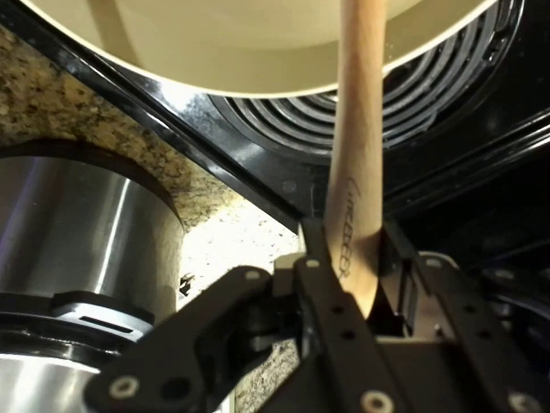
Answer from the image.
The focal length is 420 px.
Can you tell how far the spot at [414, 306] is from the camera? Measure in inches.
Approx. 5.1 inches.

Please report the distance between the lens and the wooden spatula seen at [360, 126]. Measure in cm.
Approx. 15.9 centimetres.

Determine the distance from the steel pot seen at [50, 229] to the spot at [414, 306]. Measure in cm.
Approx. 30.3 centimetres.

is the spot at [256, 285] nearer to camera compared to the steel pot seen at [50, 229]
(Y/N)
Y.

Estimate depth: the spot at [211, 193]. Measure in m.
Approx. 0.486 metres.

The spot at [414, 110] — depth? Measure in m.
Approx. 0.325 metres.

